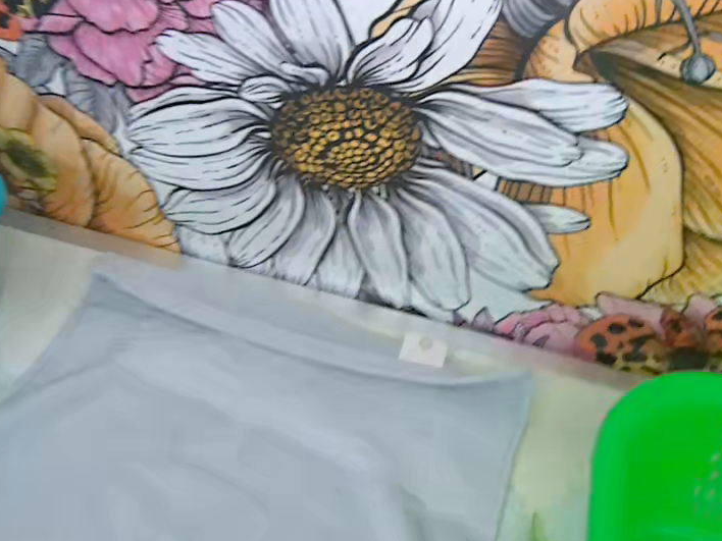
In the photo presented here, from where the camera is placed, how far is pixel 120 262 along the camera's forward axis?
1.750 ft

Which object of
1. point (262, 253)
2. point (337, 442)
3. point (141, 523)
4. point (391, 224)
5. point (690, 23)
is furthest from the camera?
point (262, 253)

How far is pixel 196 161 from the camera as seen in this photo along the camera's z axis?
19.60 inches

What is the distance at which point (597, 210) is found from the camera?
16.96 inches

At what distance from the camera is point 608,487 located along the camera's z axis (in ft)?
1.10

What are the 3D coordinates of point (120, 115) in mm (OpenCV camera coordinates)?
(-179, -107, 490)

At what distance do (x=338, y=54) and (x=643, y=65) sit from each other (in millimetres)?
168

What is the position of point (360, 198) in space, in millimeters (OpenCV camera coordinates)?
(-3, -47, 477)

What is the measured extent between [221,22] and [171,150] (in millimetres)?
118

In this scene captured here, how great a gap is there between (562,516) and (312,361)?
18.2 centimetres

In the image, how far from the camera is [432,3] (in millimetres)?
369

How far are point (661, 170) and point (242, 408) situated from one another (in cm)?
29.3

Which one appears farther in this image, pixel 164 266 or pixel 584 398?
pixel 164 266

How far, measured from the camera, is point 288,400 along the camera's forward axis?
465 millimetres

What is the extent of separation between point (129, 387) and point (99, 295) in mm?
85

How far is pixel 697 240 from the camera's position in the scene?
0.43 m

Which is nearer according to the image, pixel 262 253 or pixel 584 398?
pixel 584 398

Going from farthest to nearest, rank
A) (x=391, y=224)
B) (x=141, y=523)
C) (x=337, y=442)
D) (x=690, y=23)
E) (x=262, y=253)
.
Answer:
1. (x=262, y=253)
2. (x=391, y=224)
3. (x=337, y=442)
4. (x=141, y=523)
5. (x=690, y=23)

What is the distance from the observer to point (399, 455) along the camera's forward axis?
444 millimetres

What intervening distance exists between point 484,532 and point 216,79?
31.2cm

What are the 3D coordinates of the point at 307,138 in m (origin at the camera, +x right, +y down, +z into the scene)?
(-0.038, -0.083, 0.456)

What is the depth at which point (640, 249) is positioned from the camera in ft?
1.45
